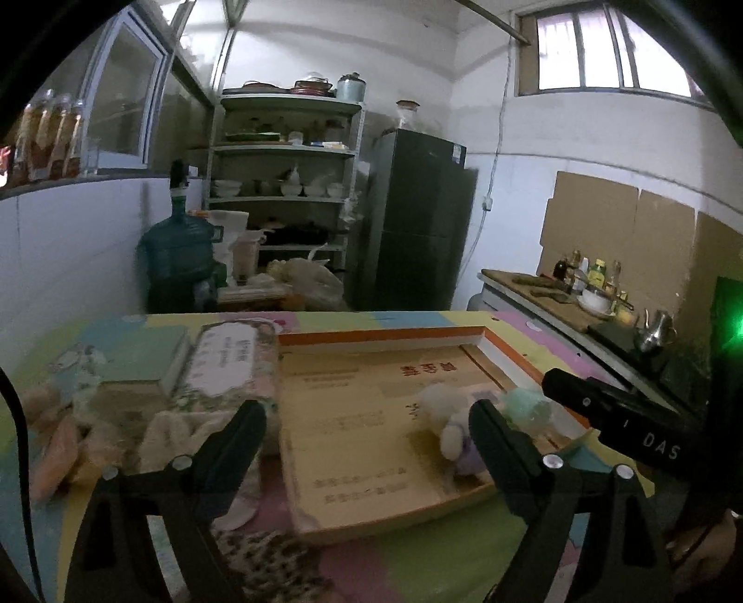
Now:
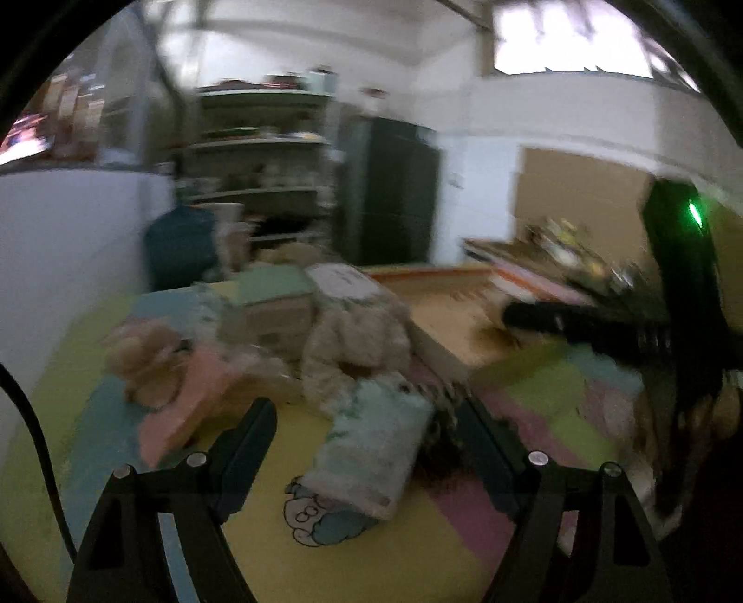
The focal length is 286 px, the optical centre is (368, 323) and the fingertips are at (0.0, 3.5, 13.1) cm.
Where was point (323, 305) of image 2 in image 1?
[176, 395]
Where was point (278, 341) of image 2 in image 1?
[143, 419]
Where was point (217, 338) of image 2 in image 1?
[89, 408]
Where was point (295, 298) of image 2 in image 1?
[145, 383]
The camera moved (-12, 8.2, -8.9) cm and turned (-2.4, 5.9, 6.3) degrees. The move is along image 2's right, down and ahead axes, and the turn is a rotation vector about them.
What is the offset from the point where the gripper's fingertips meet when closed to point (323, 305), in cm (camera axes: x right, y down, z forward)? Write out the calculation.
In image 1: (176, 395)
Lens distortion: too large to triangulate
Depth ≈ 25.5 cm
Right of the camera = (x - centre x) × depth / focal length = (323 - 368) × 25.5 / 286 = -4.0 cm
Down from the camera = (y - centre y) × depth / focal length = (305 - 323) × 25.5 / 286 = -1.6 cm
From the fingertips = (right, down, depth) - fingertips = (-4.0, -1.6, 25.5) - (0.0, 3.5, 13.1) = (-4.0, -5.1, 12.4) cm
Between the fingers? no
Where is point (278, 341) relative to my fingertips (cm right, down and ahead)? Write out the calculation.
In image 1: (143, 419)
Lens distortion: too large to triangulate
Depth ≈ 24.3 cm
Right of the camera ≈ -7.9 cm
Down from the camera ≈ 1.6 cm
From the fingertips = (right, down, depth) - fingertips = (-7.9, 1.6, 24.3) - (0.0, 3.5, 13.1) = (-7.9, -1.9, 11.2) cm
Between the fingers? no
